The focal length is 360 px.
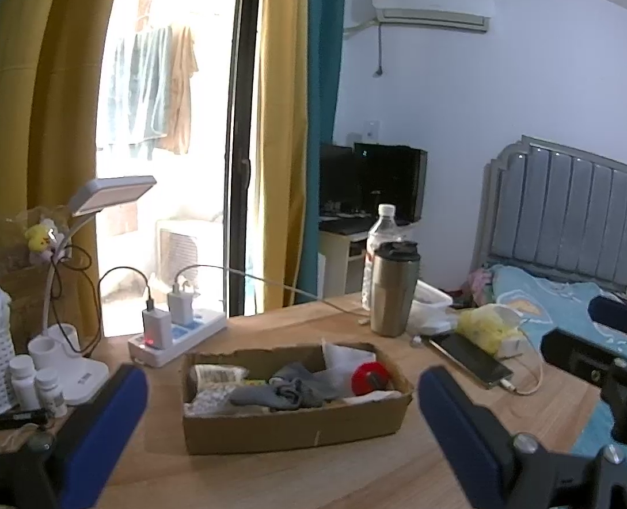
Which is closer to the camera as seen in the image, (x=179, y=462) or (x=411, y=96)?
(x=179, y=462)

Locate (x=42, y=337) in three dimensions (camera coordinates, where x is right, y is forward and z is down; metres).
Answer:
(-0.371, 0.372, 0.111)

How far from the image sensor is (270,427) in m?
0.328

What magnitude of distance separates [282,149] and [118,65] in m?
1.209

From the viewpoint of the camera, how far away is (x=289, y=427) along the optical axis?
0.336m

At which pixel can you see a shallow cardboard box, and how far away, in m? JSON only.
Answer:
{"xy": [294, 428], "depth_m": 0.337}

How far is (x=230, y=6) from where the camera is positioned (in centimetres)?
124.0

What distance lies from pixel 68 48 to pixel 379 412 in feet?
2.490

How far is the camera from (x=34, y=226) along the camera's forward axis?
415 mm

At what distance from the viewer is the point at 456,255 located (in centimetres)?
228.6

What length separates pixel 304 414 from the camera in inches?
13.01

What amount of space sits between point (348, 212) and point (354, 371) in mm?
1703

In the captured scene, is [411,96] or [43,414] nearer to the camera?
[43,414]

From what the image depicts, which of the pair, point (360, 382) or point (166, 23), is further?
point (166, 23)

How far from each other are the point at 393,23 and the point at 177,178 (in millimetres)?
1808

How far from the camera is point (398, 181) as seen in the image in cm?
203.6

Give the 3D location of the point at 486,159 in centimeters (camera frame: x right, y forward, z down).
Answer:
(115.1, 207.7, -63.2)

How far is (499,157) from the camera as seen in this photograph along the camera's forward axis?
201.7 cm
